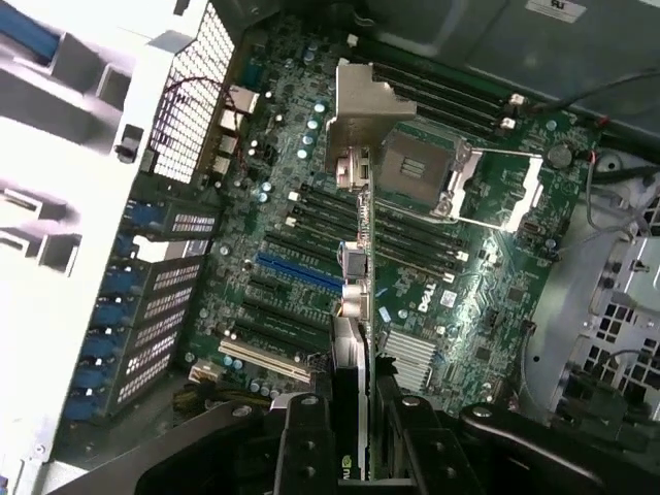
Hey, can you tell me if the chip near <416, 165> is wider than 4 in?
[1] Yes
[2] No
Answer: 2
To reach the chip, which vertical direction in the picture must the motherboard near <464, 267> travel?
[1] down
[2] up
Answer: 2
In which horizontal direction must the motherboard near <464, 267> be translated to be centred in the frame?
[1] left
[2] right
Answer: 1
